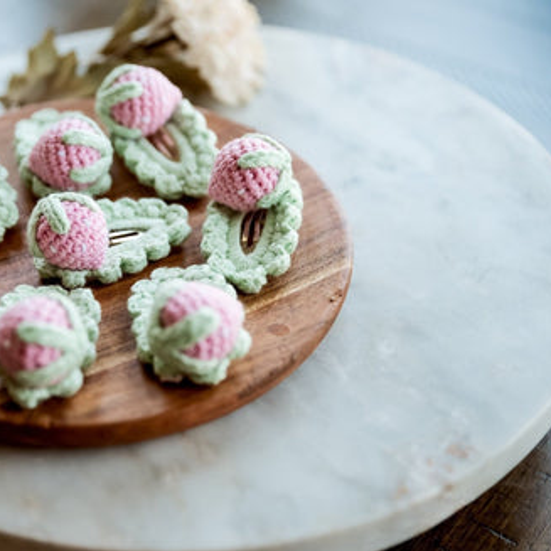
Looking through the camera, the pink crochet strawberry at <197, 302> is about 42.8 centimetres away.
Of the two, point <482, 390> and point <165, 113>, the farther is point <165, 113>.
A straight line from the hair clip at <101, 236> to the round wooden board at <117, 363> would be 5.1 centimetres long.
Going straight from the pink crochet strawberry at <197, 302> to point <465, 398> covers 10.7 centimetres.
